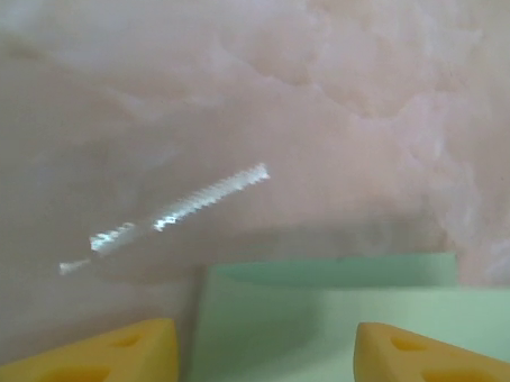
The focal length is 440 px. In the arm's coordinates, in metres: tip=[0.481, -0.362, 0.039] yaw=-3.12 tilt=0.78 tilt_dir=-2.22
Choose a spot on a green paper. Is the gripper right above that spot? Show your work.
Green paper: at (272, 358)
Where the gripper would land: (236, 329)
Gap right in the image ≈ 0.010 m
Gap up in the image ≈ -0.008 m
Image right, in the arm's axes = (cos(yaw), sin(yaw)) = (cos(-3.12), sin(-3.12)) = (-1.000, -0.022)
Image up, in the arm's axes = (-sin(yaw), cos(yaw)) = (0.022, -1.000)
Move = gap right · image right + gap up · image up = 0.010 · (-1.000, -0.022) + (-0.008) · (0.022, -1.000) = (-0.010, 0.008) m
New position = tip + move = (0.481, -0.362) + (-0.010, 0.008) = (0.471, -0.354) m
Distance to move = √((-0.010)² + 0.008²) = 0.013 m
Lined up (within 0.02 m)? 0.013 < 0.02, so yes
